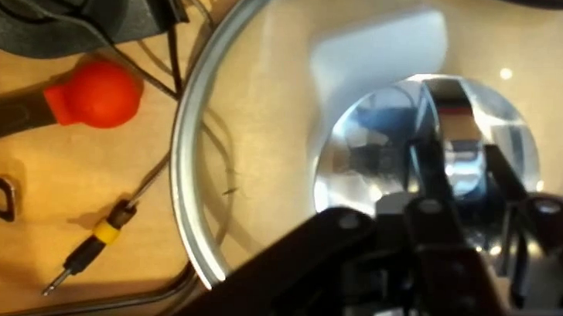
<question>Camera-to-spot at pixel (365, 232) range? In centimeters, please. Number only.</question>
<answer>11.6</answer>
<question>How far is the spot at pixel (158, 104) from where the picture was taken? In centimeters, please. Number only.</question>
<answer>20.9</answer>
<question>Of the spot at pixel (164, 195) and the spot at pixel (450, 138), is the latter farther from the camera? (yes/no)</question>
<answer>no</answer>
